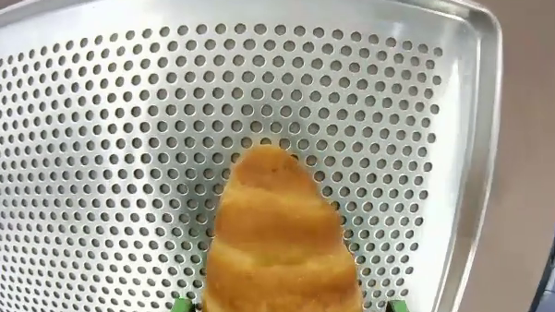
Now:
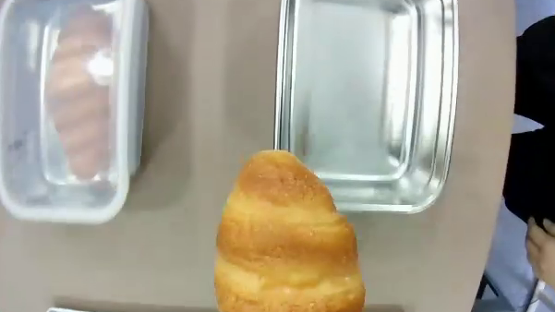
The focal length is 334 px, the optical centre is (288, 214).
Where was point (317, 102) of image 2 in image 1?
out of view
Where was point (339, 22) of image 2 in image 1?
out of view
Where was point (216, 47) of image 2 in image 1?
out of view
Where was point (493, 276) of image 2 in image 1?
hidden
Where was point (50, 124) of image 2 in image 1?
out of view
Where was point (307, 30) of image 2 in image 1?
out of view
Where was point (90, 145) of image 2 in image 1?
out of view
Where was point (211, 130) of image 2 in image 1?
out of view
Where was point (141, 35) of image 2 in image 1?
out of view
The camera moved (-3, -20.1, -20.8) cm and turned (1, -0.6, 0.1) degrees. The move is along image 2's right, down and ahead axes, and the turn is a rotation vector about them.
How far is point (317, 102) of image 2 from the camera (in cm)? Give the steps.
Match in image 1: out of view, so can't triangulate
Depth ≈ 25.8 cm
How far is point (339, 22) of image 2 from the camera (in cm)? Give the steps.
Match in image 1: out of view, so can't triangulate
Depth ≈ 23.7 cm
